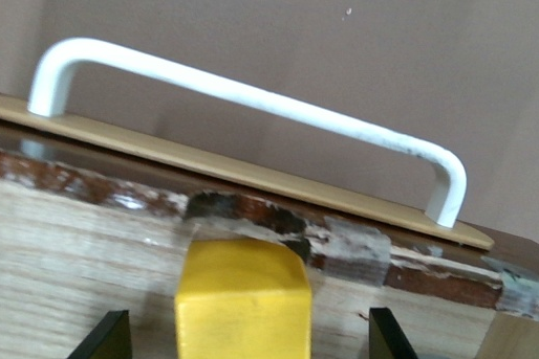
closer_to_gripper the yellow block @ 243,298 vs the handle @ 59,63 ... the yellow block
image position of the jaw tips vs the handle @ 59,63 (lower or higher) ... lower
